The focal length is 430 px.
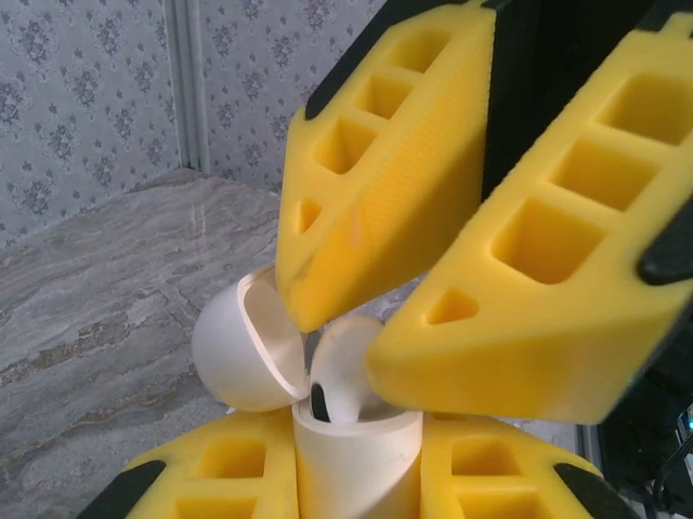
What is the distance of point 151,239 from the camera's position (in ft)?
1.955

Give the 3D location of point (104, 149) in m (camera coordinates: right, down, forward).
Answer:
(-0.379, -0.174, 0.666)

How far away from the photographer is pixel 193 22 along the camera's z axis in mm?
683

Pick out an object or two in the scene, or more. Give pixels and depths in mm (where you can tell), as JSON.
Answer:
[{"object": "earbud", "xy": [344, 362]}, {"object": "case", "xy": [357, 481], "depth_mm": 59}]

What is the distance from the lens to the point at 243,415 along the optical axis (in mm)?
74

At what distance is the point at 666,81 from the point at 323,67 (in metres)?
0.645

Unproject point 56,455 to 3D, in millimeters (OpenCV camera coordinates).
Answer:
(-226, 155, 331)

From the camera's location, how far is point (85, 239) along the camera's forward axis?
0.577 m

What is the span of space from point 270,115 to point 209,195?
0.170m

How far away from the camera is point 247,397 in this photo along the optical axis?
0.067 metres

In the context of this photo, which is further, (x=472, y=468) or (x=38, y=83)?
(x=38, y=83)

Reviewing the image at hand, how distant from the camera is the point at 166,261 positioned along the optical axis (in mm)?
557

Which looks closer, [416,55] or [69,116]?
[416,55]

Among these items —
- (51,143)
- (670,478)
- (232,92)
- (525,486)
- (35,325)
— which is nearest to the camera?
(525,486)

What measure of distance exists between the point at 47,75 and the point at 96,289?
1.016 ft

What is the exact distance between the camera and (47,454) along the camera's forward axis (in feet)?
1.085

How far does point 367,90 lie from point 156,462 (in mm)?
70

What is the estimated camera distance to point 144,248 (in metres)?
0.577
